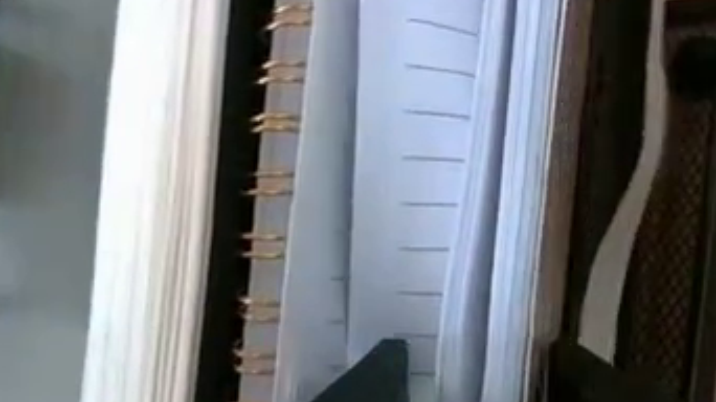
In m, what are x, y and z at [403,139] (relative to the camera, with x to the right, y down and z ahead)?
(0.008, -0.010, 0.114)

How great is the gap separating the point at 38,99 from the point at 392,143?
2.198 metres

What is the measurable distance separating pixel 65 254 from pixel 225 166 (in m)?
1.988

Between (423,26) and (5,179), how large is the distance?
2.313 m

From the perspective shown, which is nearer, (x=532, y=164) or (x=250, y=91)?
(x=532, y=164)

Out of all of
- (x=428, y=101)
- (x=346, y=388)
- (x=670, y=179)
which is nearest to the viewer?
(x=346, y=388)

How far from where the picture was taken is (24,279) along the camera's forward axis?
2062 millimetres

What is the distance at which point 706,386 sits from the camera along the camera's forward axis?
0.601 ft

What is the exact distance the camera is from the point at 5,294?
2.117m

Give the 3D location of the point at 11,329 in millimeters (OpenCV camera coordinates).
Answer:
(-1027, 387, 2082)

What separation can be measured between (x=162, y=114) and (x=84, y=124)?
195.7 cm

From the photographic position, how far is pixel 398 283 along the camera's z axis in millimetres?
111

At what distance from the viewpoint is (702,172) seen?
0.614ft

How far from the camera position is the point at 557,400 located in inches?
3.63

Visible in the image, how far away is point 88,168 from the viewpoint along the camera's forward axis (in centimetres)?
191.2

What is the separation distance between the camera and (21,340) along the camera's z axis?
6.720ft

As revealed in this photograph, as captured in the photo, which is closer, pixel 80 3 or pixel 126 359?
pixel 126 359

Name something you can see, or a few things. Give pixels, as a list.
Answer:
- dark mesh rack (673, 246)
- white book (478, 183)
- spiral notebook (289, 183)
